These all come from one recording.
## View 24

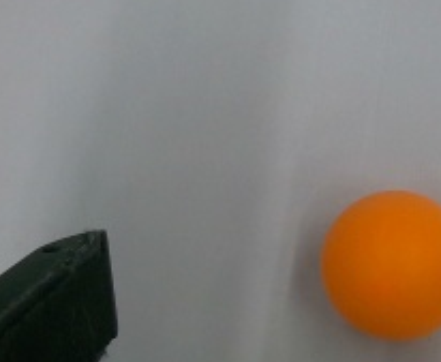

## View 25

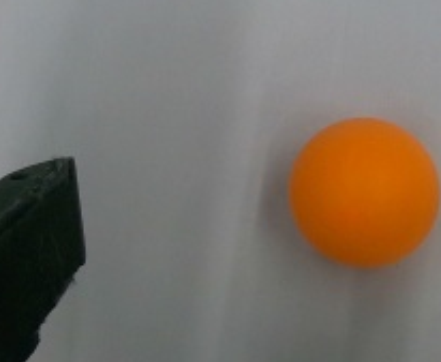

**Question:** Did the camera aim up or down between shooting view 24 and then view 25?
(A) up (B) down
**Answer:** B

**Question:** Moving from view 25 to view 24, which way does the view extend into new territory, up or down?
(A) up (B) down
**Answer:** A

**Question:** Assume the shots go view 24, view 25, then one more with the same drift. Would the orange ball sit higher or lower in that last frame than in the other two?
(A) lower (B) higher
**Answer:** B

